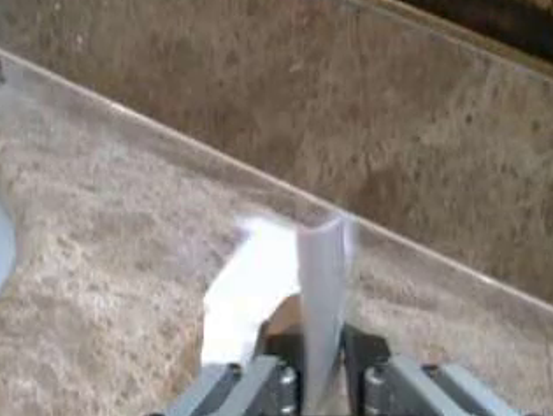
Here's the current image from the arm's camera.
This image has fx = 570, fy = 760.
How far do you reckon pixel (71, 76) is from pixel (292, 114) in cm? 19.7 cm.
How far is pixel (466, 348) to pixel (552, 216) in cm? 13.2 cm.
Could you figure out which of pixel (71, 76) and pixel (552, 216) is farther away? Pixel (71, 76).
